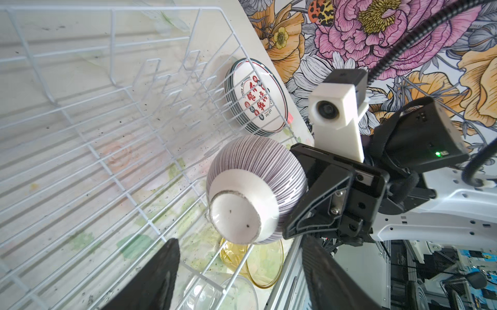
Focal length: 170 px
The distance from the camera to the bowl seen at (255, 188) is 132 mm.
Along the camera's viewing axis, the point at (306, 271) is 96 mm out.
Weighing the point at (336, 198) against the point at (105, 294) for camera distance, the nearer is the point at (336, 198).
From where the picture was taken, the point at (192, 162) is about 335 mm away.
The image puts the point at (328, 33) at a depth of 561 mm.
The distance between the lens and the point at (35, 144) is 213 mm.
The camera sees the point at (338, 121) at a depth of 149 mm.
